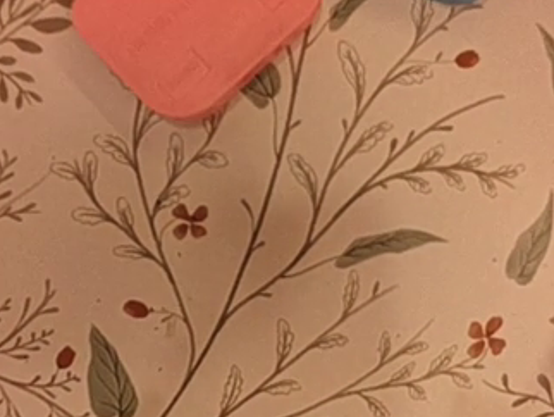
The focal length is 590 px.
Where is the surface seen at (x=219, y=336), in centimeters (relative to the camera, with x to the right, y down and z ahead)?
(-1.8, 4.0, 18.2)

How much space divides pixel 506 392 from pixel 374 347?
5.1 cm

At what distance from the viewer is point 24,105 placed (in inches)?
7.00

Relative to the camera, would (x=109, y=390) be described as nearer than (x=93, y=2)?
No

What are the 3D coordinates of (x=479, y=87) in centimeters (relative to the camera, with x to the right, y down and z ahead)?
(6.4, -3.9, 17.8)

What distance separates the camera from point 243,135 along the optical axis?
0.179 m

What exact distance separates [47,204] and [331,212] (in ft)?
0.297

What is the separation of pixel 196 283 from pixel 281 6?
87 millimetres

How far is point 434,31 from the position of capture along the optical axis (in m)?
0.177

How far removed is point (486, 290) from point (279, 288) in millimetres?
67

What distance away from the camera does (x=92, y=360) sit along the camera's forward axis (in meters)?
0.182

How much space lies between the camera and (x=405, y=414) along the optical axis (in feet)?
0.603

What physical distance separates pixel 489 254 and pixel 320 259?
0.180 ft

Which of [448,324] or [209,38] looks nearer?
[209,38]

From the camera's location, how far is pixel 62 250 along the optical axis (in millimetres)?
180

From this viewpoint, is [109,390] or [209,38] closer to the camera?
[209,38]

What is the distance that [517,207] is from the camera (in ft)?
0.590

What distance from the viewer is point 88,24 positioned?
0.528 feet

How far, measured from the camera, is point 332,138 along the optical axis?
17.9cm

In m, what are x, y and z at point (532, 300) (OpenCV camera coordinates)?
(0.085, 0.030, 0.182)

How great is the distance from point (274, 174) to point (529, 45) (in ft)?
0.310
